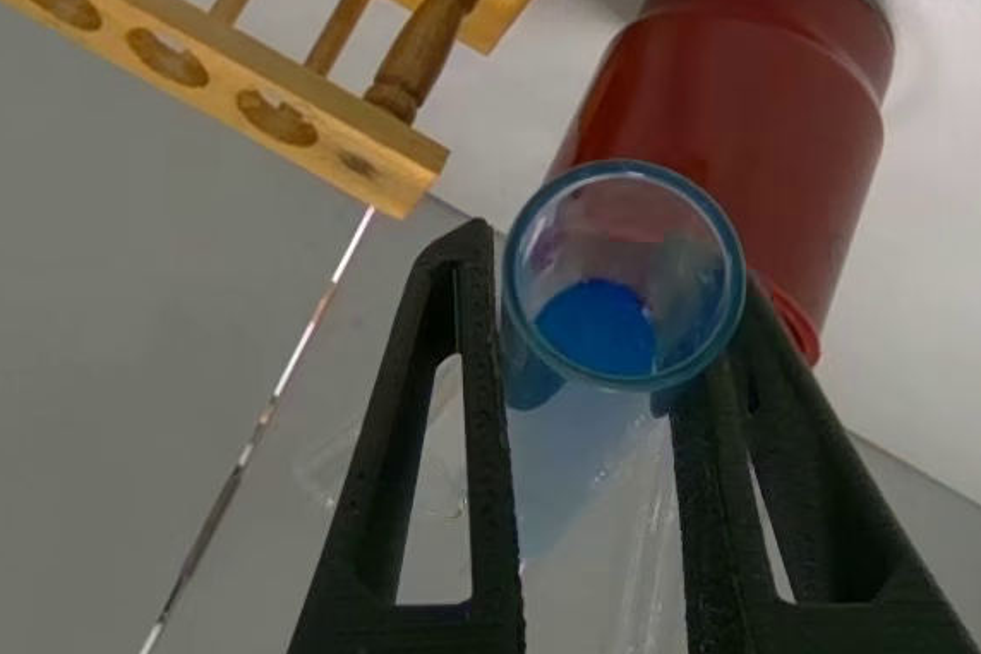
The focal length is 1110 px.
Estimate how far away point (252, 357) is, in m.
0.465
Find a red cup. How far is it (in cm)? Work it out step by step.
Pixel: (740, 84)
Edges: (624, 28), (864, 197)
Apparent size = √((864 - 624)² + (197 - 28)²) = 294 px
True size ≈ 7.3 cm
Distance from the camera = focal length × true size / apparent size = 1110 × 7.3 / 294 = 27.6 cm
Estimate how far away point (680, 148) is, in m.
0.254
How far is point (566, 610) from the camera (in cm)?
49.0
